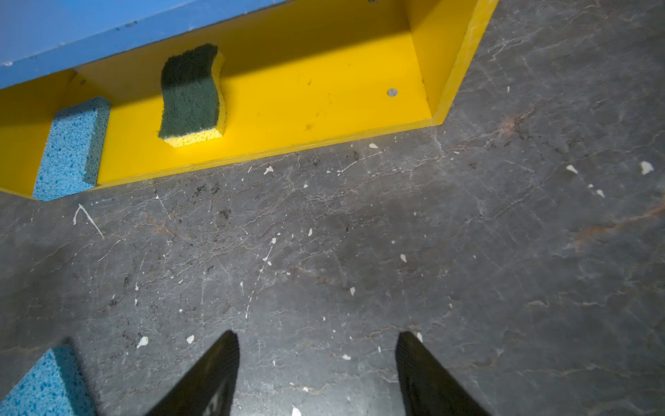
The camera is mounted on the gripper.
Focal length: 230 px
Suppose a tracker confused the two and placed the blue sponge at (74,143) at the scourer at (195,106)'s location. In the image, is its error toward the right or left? right
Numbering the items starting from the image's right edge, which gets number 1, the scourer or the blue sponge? the scourer
